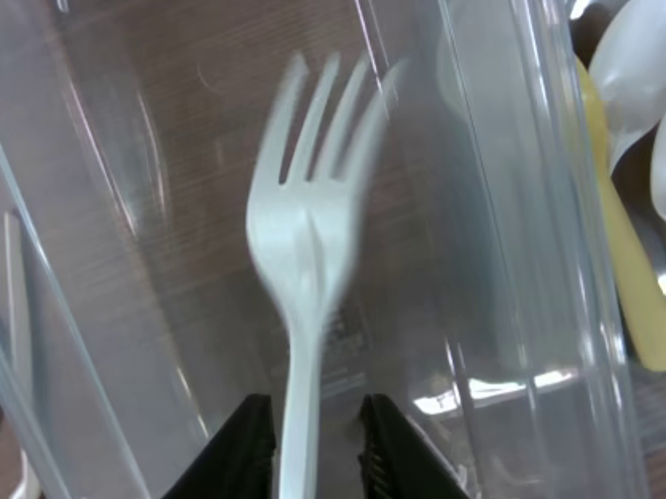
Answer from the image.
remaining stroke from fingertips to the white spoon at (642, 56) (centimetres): 14.3
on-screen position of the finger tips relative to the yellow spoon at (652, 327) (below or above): below
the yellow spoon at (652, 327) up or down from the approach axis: down
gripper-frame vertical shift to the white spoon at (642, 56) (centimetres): 4.7 up
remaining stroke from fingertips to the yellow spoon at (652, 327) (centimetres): 11.8
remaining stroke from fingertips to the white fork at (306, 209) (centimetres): 11.8
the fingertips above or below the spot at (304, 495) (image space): above
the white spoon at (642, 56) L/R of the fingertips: right
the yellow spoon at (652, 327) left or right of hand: right
